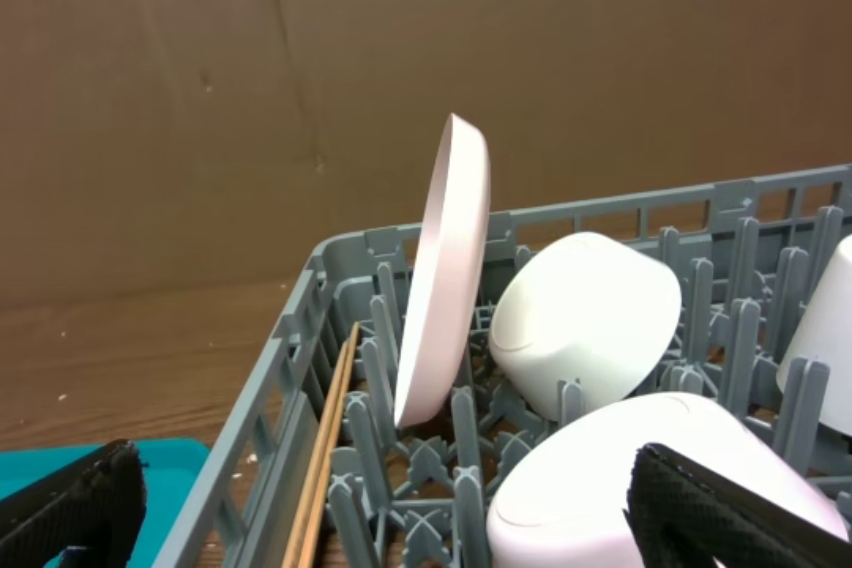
- Where does the white cup @ <843, 338> sit laterally compared with the fingertips?
- right by 214mm
- Where does the wooden stick @ <349, 368> sit laterally compared with the fingertips?
- left by 30mm
- Where does the pale-pink plate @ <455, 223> sit laterally compared with the fingertips?
- right by 29mm
